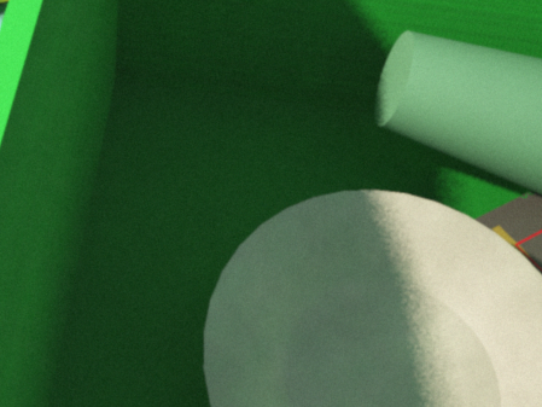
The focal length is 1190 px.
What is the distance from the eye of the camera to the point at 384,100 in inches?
23.25

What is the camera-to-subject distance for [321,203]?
0.531m

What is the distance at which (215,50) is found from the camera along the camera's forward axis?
645 mm

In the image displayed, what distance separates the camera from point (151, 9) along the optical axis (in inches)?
24.66

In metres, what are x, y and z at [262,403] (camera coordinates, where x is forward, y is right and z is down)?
(0.483, -0.003, 0.081)

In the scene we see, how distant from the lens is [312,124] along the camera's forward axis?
659mm

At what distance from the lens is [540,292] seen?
53.7 cm

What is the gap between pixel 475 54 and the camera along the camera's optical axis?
0.573 metres

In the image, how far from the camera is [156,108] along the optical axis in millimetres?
653

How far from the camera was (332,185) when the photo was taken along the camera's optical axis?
629mm
